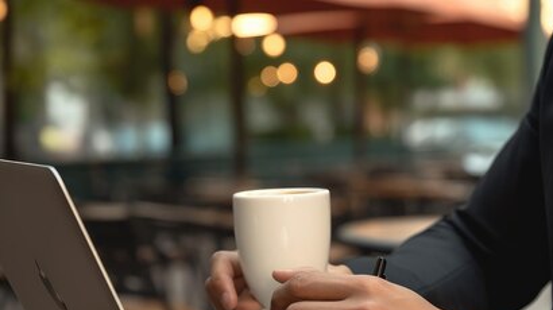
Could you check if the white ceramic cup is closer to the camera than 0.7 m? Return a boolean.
False
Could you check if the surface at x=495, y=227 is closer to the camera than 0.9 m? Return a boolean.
False
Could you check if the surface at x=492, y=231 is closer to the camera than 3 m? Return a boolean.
True
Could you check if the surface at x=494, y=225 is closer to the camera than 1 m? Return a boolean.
False
